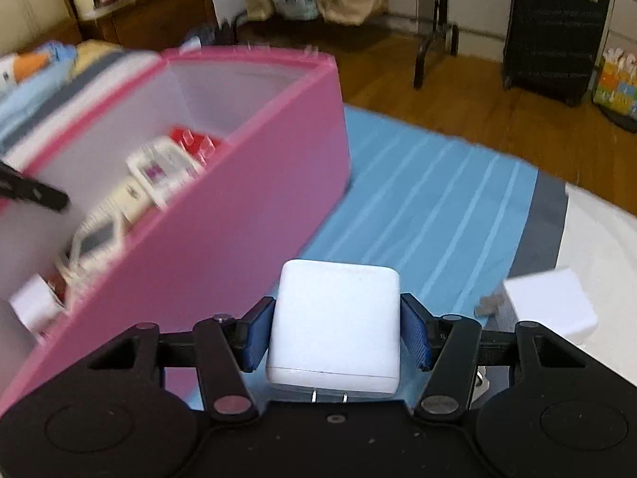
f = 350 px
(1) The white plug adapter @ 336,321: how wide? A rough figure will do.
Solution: 5 cm
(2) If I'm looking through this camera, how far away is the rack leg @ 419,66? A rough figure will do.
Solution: 113 cm
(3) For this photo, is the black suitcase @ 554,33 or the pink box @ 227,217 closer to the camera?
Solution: The pink box
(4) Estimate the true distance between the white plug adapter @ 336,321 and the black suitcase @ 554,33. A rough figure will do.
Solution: 132 cm
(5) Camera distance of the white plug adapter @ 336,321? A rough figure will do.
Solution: 12 cm
